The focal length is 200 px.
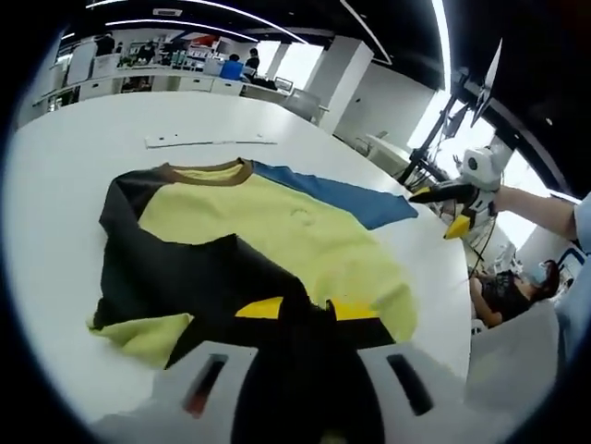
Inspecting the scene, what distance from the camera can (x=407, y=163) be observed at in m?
1.76

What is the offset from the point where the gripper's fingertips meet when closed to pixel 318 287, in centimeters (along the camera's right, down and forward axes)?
(1.5, 1.2, 4.1)

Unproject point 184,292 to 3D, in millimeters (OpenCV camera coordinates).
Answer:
(-81, 50, 105)

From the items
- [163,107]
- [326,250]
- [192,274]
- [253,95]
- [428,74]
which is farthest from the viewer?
[428,74]

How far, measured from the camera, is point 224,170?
25.7 centimetres

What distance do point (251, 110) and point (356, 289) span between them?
2.347 ft

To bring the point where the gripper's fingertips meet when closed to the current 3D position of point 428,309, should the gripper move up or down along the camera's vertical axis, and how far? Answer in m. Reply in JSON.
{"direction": "down", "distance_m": 0.078}

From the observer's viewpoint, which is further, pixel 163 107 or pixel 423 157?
pixel 423 157

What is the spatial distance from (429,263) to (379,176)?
38.1cm

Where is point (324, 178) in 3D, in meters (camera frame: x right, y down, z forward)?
(0.041, -0.079, 0.390)

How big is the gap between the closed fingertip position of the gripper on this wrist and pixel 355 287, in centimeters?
6.1

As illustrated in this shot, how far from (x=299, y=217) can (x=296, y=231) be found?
0.03 metres

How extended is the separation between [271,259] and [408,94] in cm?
530.2

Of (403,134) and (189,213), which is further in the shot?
(403,134)

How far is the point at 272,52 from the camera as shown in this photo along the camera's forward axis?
4.50 meters

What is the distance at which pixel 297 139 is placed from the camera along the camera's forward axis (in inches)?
21.50

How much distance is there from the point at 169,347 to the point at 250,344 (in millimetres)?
67

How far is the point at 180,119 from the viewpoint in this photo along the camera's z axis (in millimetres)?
350

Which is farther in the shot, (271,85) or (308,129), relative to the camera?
(271,85)

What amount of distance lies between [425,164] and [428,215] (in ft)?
1.20

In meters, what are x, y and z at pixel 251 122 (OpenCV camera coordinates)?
(-0.155, -0.277, 0.509)

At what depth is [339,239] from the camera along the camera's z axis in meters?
0.23

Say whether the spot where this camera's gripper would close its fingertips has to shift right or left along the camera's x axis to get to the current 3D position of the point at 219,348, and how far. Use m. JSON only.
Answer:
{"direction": "left", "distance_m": 0.030}

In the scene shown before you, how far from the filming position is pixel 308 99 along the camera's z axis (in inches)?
101.28

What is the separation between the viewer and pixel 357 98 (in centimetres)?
437.1

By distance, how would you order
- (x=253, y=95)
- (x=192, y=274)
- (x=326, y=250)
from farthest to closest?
1. (x=253, y=95)
2. (x=326, y=250)
3. (x=192, y=274)

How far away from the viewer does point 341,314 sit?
8.8cm
